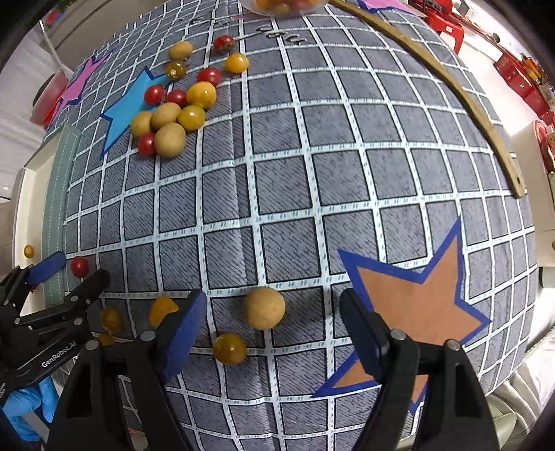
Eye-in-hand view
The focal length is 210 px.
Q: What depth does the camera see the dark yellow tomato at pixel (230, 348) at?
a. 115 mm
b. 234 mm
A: a
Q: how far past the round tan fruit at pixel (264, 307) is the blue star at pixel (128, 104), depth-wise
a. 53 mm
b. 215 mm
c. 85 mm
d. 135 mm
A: a
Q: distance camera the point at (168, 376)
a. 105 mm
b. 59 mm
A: b
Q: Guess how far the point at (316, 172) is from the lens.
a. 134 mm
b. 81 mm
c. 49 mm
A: a
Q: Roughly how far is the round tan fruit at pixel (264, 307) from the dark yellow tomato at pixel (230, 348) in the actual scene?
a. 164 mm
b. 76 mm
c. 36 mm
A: c
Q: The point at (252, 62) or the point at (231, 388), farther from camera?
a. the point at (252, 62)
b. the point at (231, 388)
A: a
